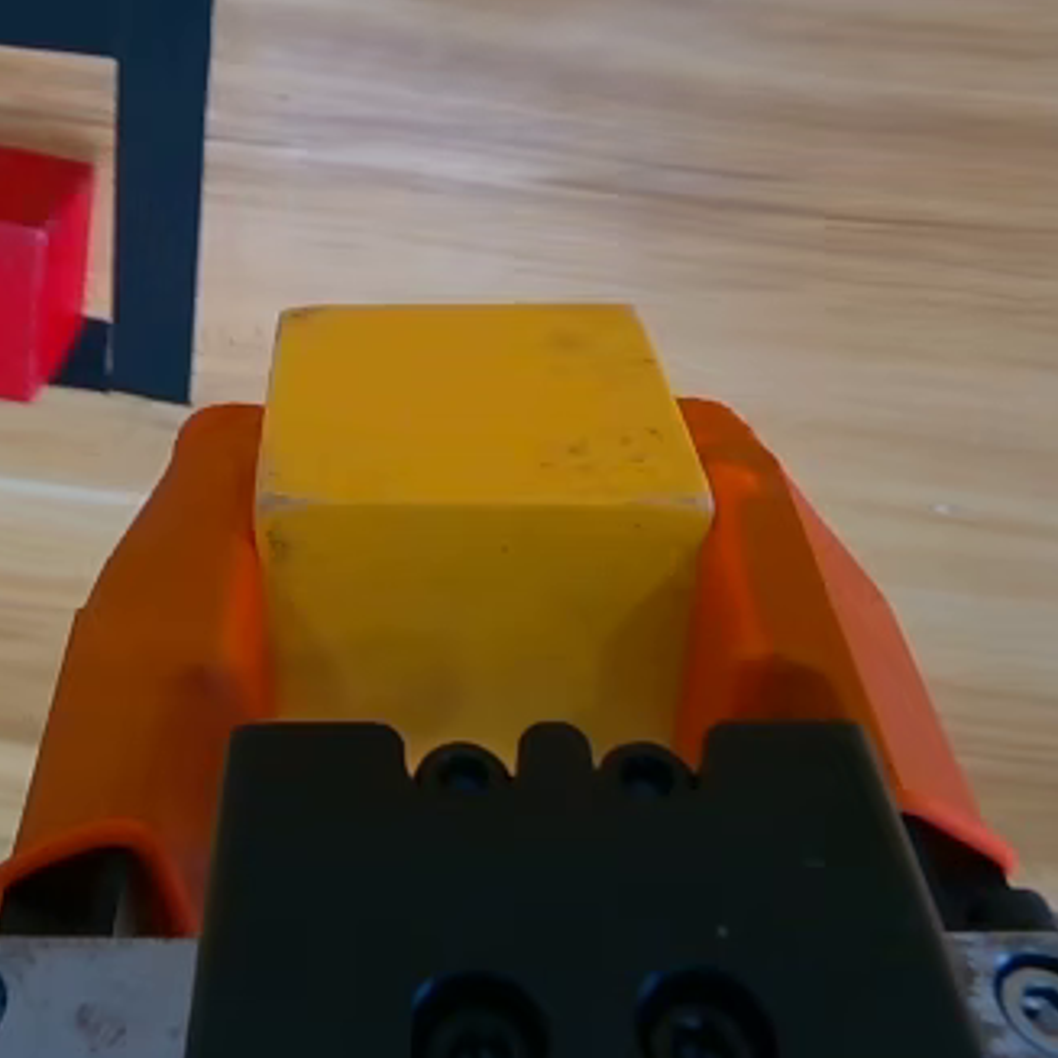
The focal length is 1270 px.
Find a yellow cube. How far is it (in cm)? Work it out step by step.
Location: (480, 509)
Edges: (257, 532), (703, 532)
Size in pixels = 703 - 257 = 446 px
Real size ≈ 4.2 cm
Distance from the camera = focal length · real size / size in pixels = 1270 · 4.2 / 446 = 12.0 cm
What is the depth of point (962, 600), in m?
0.328
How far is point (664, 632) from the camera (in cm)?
12.6
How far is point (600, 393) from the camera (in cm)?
13.2
